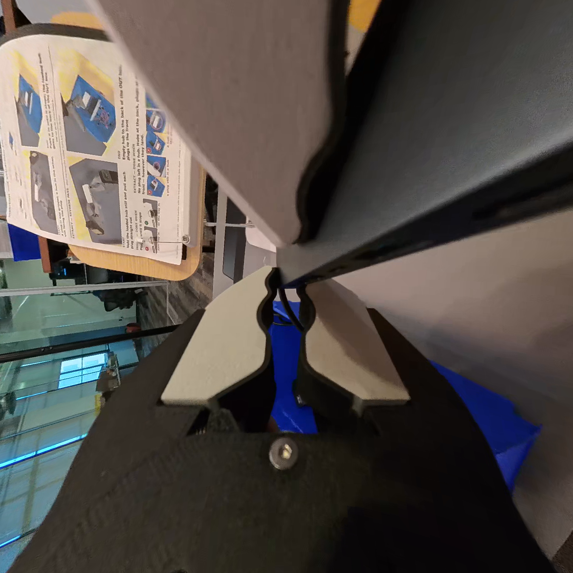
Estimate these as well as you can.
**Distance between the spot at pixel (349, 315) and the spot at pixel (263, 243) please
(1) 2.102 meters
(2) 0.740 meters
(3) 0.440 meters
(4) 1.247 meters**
(3)

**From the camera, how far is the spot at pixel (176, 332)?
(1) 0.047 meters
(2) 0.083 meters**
(2)

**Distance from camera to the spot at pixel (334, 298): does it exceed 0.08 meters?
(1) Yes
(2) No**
(1)

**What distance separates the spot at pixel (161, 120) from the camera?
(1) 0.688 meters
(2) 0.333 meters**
(2)

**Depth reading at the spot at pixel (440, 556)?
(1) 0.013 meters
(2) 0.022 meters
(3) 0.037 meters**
(3)

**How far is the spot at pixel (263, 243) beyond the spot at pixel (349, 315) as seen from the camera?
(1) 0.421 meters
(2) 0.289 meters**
(1)

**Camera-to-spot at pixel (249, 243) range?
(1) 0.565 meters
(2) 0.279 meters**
(1)

